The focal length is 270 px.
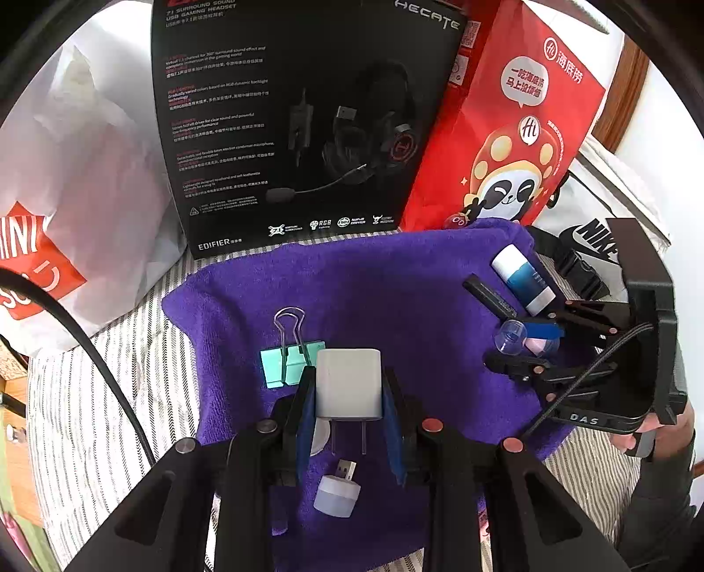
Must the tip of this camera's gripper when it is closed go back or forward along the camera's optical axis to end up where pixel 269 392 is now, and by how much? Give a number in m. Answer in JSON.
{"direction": "forward", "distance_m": 0.031}

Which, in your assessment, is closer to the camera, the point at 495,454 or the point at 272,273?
the point at 495,454

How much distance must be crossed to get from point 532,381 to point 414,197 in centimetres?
19.3

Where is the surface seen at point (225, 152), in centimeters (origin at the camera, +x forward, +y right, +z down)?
(14.8, -8.3, -10.4)

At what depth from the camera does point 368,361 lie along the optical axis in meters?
0.106

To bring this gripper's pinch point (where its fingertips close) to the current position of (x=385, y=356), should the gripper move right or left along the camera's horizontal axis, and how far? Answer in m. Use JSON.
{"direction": "right", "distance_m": 0.027}

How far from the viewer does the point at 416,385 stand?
0.184 m

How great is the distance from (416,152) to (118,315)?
0.942 ft

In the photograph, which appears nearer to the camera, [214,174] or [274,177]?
[214,174]

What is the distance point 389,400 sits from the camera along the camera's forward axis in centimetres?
9.3

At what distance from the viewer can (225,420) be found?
0.123 meters

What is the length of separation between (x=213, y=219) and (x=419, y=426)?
203 mm

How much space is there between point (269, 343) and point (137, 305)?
0.132m

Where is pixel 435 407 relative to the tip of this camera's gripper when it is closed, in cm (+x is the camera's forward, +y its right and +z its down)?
(4.5, 6.3, 3.8)

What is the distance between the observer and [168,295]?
16.0cm

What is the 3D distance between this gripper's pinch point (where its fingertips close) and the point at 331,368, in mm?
27

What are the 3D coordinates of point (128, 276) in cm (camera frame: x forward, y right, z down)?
(15.3, -16.4, -2.2)

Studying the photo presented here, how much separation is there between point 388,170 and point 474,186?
0.091m

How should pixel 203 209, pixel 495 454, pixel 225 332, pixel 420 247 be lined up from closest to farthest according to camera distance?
pixel 495 454
pixel 225 332
pixel 203 209
pixel 420 247

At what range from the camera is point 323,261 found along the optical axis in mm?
200

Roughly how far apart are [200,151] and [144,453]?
8.28 inches

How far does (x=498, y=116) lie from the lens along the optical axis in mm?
164

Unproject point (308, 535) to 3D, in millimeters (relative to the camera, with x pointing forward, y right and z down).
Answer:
(112, -22, 131)

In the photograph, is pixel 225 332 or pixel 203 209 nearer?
pixel 225 332

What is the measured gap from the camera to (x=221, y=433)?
0.386 ft

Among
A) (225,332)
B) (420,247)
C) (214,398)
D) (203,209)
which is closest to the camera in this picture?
(214,398)

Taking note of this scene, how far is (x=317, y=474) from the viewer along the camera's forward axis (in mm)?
141
